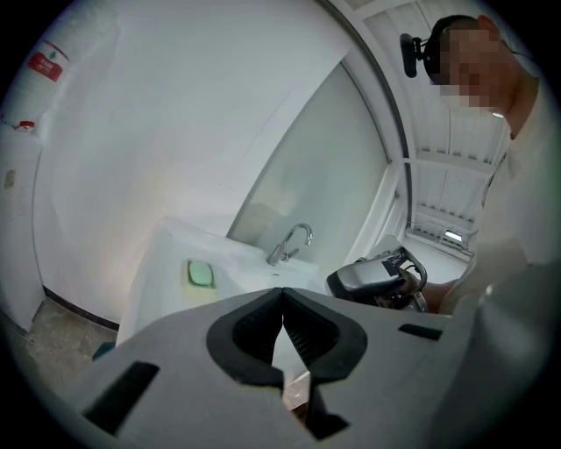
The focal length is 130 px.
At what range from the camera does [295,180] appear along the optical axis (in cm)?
79.6

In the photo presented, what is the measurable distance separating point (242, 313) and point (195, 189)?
48.5 cm

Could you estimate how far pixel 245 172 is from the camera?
1.620ft

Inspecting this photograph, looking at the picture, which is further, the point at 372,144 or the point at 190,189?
the point at 372,144

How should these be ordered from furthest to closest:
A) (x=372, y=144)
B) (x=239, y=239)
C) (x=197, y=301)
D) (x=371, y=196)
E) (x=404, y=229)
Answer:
1. (x=404, y=229)
2. (x=371, y=196)
3. (x=372, y=144)
4. (x=239, y=239)
5. (x=197, y=301)

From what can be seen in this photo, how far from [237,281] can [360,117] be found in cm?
161.2

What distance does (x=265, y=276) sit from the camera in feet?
1.85

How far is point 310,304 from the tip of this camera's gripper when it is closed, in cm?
3.5

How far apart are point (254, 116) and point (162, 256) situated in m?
0.57

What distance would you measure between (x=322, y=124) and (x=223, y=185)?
794 mm

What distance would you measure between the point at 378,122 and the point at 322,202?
4.109 feet

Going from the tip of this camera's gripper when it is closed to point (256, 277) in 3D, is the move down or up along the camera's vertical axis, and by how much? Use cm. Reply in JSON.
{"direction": "down", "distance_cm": 17.6}

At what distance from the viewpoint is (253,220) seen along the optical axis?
73.2cm

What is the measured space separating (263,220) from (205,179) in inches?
15.81

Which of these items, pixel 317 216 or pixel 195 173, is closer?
pixel 195 173

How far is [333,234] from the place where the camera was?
1187 mm

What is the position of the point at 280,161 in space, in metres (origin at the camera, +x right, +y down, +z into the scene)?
(0.003, -0.352, 0.709)

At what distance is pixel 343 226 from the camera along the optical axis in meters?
1.24

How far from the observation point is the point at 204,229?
47.7 centimetres

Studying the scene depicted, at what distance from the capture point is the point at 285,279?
2.099 feet

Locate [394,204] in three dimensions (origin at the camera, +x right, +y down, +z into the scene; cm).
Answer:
(217.7, -36.7, 207.8)

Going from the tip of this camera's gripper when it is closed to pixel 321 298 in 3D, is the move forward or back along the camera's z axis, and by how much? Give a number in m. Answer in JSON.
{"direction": "back", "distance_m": 0.026}

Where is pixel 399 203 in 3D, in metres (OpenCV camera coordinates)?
(2.276, -0.400, 2.029)

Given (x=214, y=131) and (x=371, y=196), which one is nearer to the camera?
(x=214, y=131)

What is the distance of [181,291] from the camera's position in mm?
224

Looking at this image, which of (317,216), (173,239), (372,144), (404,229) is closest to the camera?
(173,239)

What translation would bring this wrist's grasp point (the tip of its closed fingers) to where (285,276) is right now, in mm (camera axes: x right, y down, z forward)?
(16, 212, 528)
